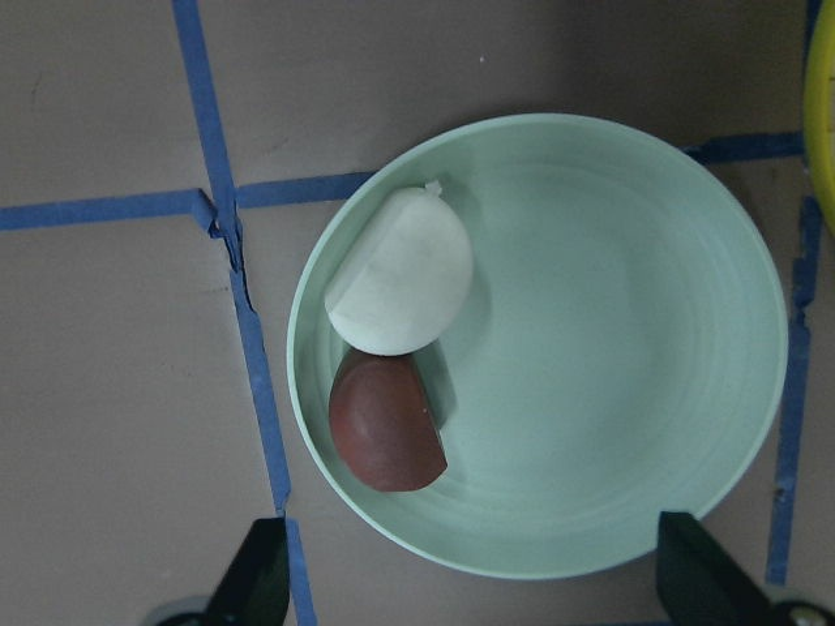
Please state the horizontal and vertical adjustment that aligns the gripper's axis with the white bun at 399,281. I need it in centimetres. To line the gripper up with the white bun at 399,281 in its own frame, it should move 2.1cm left and 6.3cm up.
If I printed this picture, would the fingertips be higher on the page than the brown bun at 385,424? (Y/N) N.
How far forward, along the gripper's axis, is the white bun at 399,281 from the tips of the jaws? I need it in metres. Looks like 0.067m.
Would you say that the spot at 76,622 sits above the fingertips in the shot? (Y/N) N.
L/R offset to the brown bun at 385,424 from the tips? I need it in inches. It's 1.1in left.
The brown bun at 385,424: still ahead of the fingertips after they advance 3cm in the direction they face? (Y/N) Y
